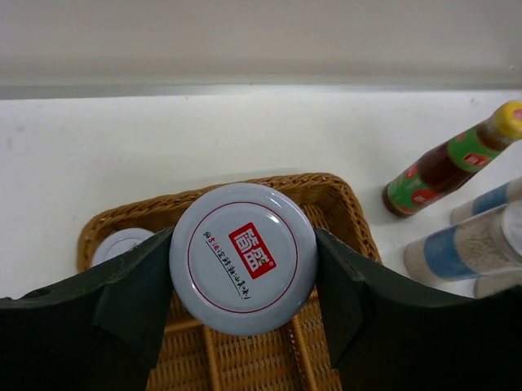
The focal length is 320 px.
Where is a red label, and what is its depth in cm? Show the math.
Location: (250, 248)
Endpoints: (239, 228), (265, 273)
Size in the image = √((265 - 239)² + (273 - 228)²) = 52 px
Actual size ≈ 2.1 cm
Depth = focal length × actual size / size in the image = 320 × 2.1 / 52 = 12.9 cm
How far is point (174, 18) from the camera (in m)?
0.375
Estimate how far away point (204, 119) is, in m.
0.441
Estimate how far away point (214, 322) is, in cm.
12.7
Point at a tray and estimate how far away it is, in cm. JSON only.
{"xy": [200, 358], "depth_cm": 32.2}
